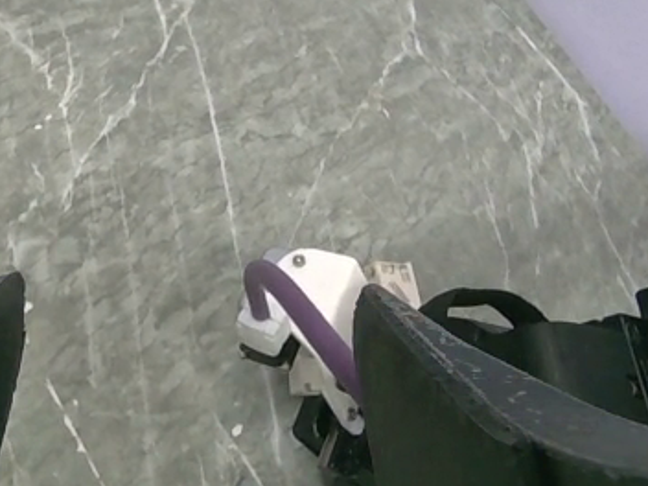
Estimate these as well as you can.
Along the viewing direction, how far away is point (46, 142) (cm)? Leave out the unit.
43.9
camera to point (553, 466) distance pls
I need it in cm. Leave out the unit.
6.7
I want the one farther from the camera, point (341, 407) or point (444, 398).
point (341, 407)
